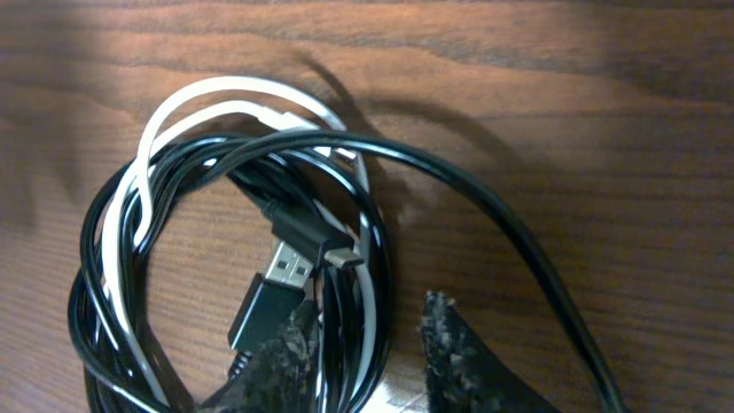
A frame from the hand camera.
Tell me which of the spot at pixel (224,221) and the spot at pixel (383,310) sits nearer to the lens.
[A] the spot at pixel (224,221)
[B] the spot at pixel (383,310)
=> B
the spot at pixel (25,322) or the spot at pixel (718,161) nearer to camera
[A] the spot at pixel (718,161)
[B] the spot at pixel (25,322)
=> A
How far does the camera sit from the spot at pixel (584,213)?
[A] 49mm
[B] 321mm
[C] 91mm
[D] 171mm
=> C
